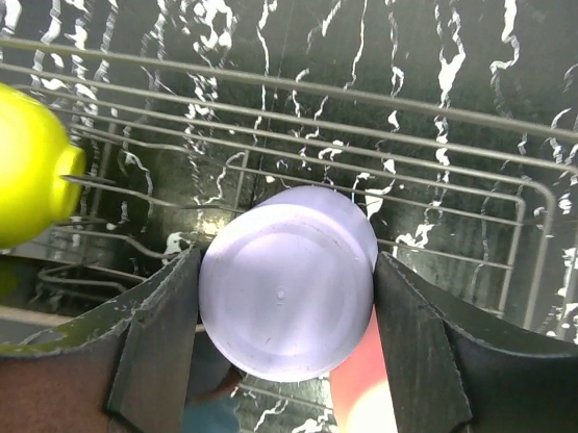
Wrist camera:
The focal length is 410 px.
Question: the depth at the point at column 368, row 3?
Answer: 30.5 cm.

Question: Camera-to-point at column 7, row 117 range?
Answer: 23.2 cm.

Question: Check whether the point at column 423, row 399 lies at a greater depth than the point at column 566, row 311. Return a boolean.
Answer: False

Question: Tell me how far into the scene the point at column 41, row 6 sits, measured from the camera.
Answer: 34.4 cm.

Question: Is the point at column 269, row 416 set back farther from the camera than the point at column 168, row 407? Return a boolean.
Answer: True

